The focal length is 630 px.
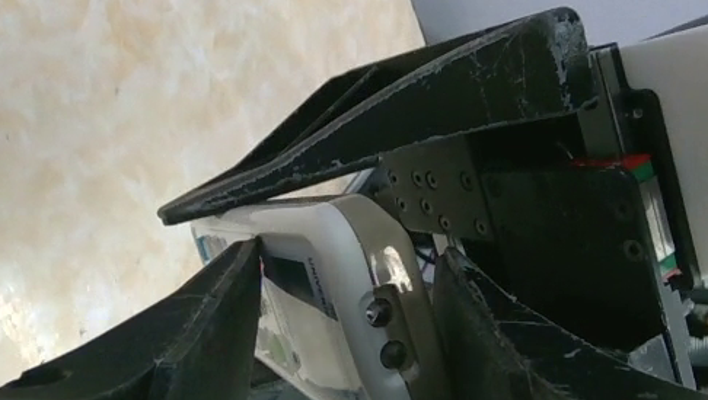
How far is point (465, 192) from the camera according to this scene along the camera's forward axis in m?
0.187

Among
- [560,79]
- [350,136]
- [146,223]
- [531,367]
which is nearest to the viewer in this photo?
[531,367]

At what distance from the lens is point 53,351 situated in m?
0.336

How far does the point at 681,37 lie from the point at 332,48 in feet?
1.525

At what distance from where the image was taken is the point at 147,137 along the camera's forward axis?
1.306 feet

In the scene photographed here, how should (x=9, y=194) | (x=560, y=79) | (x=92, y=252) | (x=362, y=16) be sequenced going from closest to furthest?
1. (x=560, y=79)
2. (x=9, y=194)
3. (x=92, y=252)
4. (x=362, y=16)

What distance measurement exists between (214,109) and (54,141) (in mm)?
128

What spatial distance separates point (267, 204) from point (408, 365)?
0.067 meters

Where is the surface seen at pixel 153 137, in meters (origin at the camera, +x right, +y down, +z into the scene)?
(-0.129, -0.040, 0.401)

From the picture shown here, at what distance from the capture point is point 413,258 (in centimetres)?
11.7

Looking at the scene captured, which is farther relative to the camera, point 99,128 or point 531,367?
point 99,128

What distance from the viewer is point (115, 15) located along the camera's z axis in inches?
15.03

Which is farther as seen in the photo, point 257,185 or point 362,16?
point 362,16

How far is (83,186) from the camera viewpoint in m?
0.357

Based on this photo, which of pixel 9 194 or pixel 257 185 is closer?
pixel 257 185

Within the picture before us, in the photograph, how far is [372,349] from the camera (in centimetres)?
11.1

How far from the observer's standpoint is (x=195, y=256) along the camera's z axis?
426mm

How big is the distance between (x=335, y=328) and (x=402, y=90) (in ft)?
0.212

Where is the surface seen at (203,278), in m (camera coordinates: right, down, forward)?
(-0.029, 0.015, 0.119)

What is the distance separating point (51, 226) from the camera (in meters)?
0.340

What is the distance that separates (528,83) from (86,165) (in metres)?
0.296

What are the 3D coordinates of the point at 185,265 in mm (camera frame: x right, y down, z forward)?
(-112, 43, 417)
